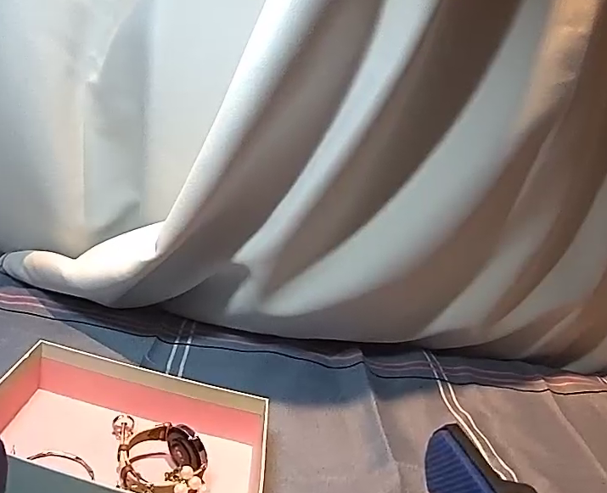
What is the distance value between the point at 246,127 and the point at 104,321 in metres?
0.30

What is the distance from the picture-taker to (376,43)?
0.42 m

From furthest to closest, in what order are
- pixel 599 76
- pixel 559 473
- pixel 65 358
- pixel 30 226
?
pixel 30 226 → pixel 599 76 → pixel 559 473 → pixel 65 358

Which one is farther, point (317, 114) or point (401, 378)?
point (401, 378)

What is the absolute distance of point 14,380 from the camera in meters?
0.34

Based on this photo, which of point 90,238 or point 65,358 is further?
point 90,238

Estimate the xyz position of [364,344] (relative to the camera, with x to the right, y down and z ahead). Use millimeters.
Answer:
(78, 122, 646)

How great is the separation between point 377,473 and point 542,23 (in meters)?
0.45

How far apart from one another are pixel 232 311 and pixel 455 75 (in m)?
0.34

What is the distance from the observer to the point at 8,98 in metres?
0.49

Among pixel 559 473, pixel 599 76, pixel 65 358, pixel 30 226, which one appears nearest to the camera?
pixel 65 358

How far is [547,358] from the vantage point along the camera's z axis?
2.266 feet

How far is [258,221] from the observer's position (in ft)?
1.60

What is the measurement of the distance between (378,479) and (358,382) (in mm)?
164

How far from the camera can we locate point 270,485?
1.209 ft

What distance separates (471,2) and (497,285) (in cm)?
31.7

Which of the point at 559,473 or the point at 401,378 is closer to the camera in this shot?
the point at 559,473

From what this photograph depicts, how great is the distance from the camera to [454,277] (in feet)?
1.88

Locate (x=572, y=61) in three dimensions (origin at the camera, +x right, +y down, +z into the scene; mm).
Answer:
(278, -186, 456)

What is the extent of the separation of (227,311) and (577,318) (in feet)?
1.56

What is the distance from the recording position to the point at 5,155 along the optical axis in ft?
1.72

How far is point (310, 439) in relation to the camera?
1.440ft

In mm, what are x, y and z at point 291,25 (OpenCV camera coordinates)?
(-4, -168, 373)
